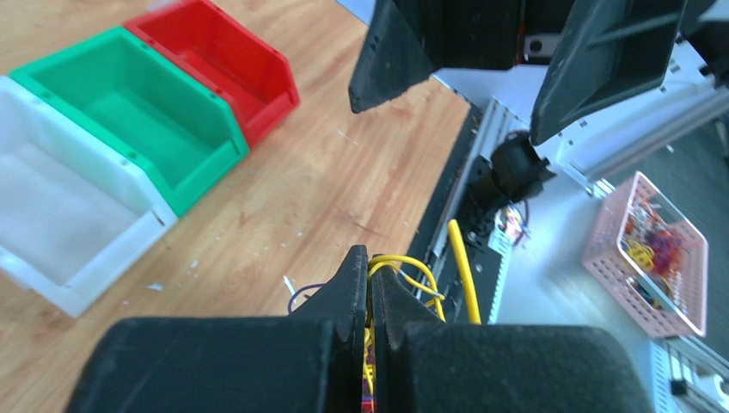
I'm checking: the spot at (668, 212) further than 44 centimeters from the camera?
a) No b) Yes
b)
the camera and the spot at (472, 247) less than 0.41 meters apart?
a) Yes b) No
b)
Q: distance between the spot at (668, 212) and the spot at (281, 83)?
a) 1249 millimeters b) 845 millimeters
b)
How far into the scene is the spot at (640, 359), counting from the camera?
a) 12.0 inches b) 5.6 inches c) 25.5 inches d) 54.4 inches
c)
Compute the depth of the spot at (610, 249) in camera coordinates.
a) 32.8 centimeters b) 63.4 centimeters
b)
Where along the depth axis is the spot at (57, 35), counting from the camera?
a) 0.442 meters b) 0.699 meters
a)
